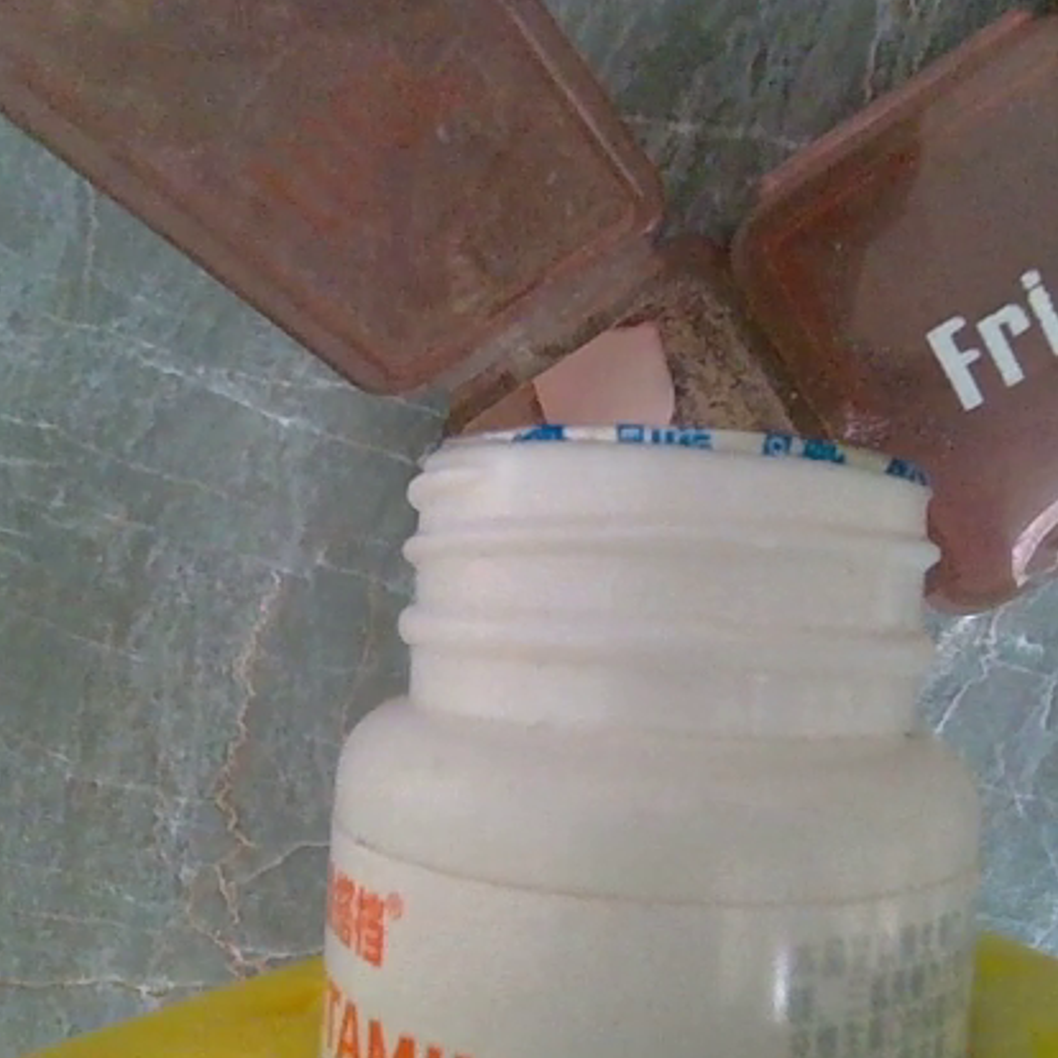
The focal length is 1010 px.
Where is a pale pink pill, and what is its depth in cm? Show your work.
Pixel: (601, 379)
Opposite edges: (537, 376), (667, 372)
Size in pixels = sqrt((667 - 537)^2 + (376 - 372)^2) = 130 px
Physical size: about 1.0 cm
Depth = focal length * physical size / size in pixels = 1010 * 1.0 / 130 = 7.8 cm
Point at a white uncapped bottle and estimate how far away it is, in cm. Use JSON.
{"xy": [660, 834], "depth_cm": 5.4}
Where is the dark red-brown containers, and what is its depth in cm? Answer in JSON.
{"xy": [992, 348], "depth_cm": 7.5}
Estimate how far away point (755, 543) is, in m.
0.06
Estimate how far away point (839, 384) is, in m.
0.08
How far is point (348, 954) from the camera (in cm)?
6.2
